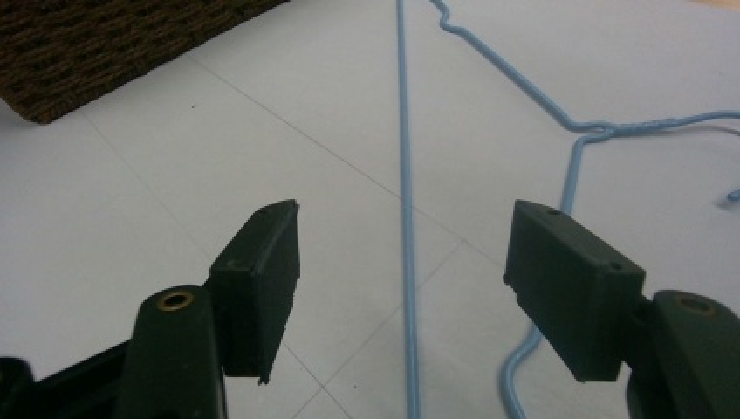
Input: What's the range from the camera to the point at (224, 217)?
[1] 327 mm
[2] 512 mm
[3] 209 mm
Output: [3] 209 mm
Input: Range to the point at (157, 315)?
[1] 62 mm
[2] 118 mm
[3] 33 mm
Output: [1] 62 mm
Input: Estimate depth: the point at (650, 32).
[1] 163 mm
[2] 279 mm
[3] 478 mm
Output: [2] 279 mm
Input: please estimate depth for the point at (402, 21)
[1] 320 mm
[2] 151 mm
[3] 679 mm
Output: [1] 320 mm
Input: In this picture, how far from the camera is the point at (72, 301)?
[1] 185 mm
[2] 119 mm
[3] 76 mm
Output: [1] 185 mm
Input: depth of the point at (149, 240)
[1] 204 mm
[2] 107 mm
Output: [1] 204 mm
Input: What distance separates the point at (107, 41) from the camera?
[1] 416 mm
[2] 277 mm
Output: [2] 277 mm
